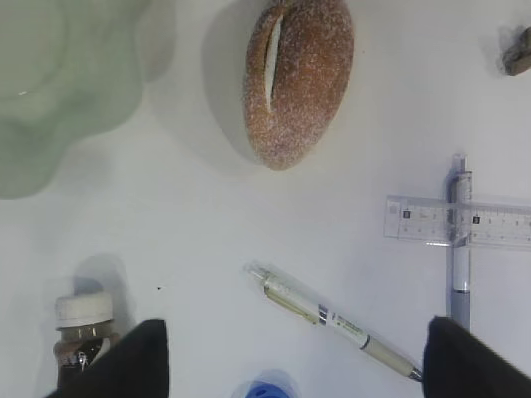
If I drag the bread seen at (302,40) straight away from the bottle seen at (84,315), which way does it move in the image, right or left? Answer: Right
A speaker who always confuses left and right asks for 'the right one' of the bread seen at (302,40) and the bottle seen at (84,315) in this picture. Which do they actually want, the bread seen at (302,40) or the bottle seen at (84,315)? Answer: The bottle
After rotating the image 180 degrees, would the bottle seen at (84,315) be shown higher than the bread seen at (302,40)? Answer: Yes
